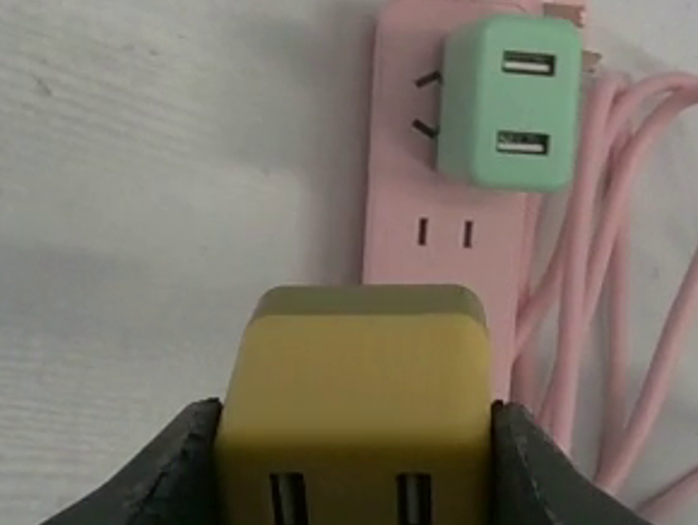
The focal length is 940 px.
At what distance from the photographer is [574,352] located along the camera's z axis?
1.038 ft

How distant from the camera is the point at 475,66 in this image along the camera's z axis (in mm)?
235

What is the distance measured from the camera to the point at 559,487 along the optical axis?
10.4 centimetres

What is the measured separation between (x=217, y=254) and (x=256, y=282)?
0.58 inches

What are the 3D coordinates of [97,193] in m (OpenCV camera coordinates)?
(-0.063, -0.017, 0.241)

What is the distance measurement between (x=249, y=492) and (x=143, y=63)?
144 millimetres

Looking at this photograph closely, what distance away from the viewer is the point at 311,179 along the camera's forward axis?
0.273 metres

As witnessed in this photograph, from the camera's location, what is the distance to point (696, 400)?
384 mm

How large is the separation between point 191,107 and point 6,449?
9.8cm

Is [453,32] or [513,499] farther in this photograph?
[453,32]

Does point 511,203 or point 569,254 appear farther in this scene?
point 569,254

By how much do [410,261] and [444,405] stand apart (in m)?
0.147

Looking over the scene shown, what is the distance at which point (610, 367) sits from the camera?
0.352 meters

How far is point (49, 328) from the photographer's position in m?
0.240

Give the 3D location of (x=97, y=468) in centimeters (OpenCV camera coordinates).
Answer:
(-6.6, 5.4, 25.2)

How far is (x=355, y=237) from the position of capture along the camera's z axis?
28.3 centimetres

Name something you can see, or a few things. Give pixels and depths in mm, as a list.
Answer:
- green plug [501, 99]: 236 mm
- pink socket strip [436, 222]: 272 mm
- mustard-yellow USB plug [359, 425]: 127 mm

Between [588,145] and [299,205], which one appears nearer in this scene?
[299,205]
